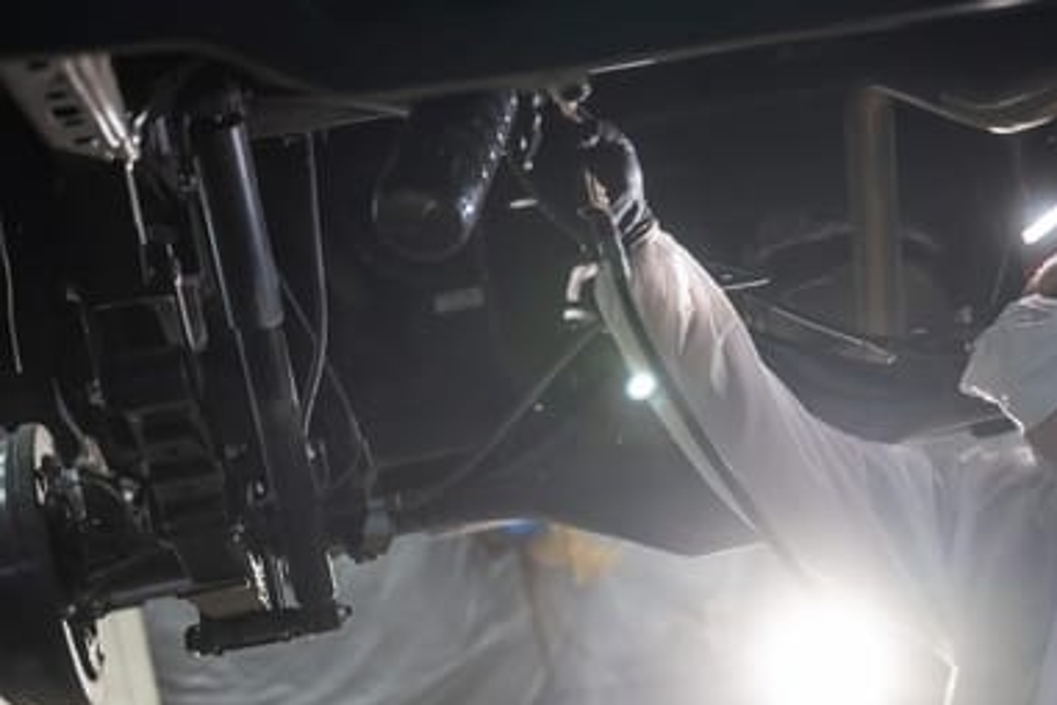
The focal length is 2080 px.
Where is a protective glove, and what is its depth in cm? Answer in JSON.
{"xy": [595, 162], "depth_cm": 221.0}
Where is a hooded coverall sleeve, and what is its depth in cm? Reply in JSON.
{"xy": [786, 439], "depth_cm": 226.7}
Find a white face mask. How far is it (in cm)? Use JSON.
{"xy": [1038, 356], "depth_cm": 227.7}
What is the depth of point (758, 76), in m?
2.514
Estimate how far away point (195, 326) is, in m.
2.153
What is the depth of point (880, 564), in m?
2.335
